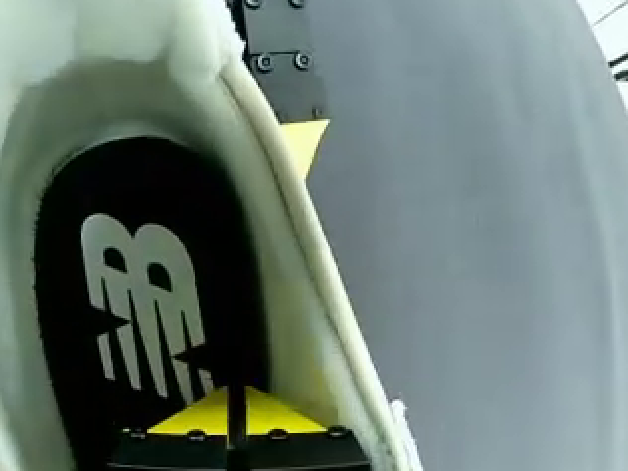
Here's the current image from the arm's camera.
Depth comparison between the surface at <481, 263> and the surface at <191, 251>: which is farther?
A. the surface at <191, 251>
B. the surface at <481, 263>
B. the surface at <481, 263>

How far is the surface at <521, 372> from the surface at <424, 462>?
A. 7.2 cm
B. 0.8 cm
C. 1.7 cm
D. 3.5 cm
A. 7.2 cm

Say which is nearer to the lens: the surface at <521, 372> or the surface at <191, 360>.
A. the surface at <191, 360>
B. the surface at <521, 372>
A. the surface at <191, 360>

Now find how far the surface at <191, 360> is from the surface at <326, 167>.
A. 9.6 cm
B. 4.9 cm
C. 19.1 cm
A. 9.6 cm

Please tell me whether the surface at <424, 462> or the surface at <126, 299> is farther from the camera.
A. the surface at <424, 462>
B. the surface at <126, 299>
A. the surface at <424, 462>

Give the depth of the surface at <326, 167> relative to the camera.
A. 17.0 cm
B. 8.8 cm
A. 17.0 cm

